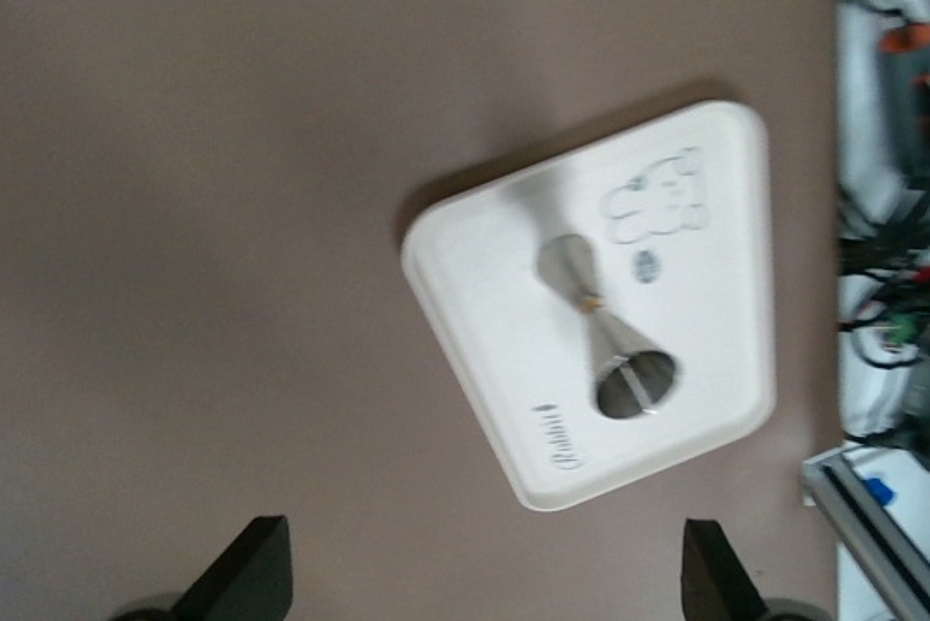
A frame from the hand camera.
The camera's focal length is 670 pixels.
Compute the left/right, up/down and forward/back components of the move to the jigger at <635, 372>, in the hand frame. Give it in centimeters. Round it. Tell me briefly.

Approximately 6cm right, 2cm up and 17cm forward.

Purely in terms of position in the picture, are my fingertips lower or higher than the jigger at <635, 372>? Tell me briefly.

In the picture, the fingertips appear lower than the jigger at <635, 372>.

